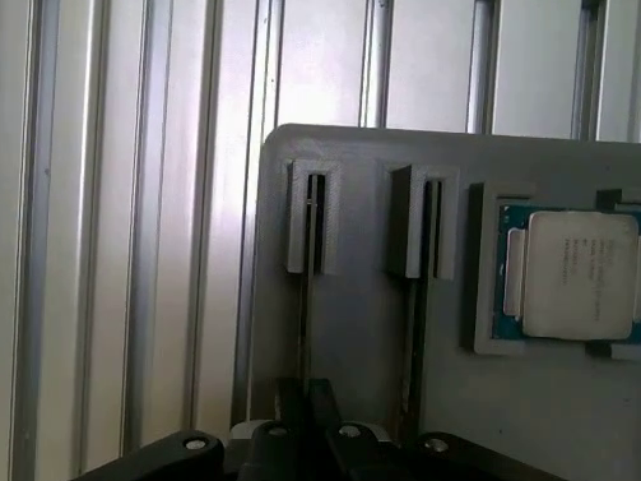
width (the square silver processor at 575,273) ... 3.8 cm
